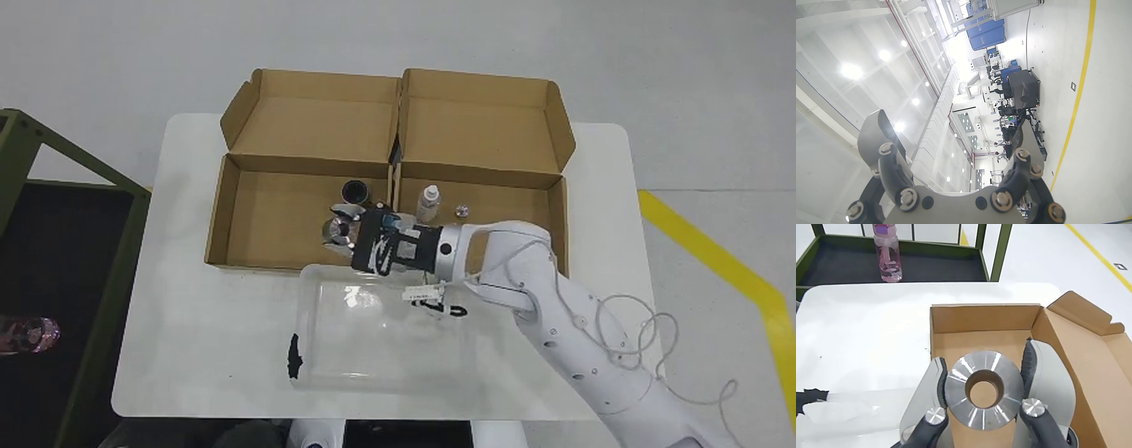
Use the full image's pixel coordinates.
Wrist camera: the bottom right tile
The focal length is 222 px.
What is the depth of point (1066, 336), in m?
0.405
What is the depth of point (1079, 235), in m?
2.477
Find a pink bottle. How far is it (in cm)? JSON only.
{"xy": [886, 247], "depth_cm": 71.8}
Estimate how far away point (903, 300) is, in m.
0.486
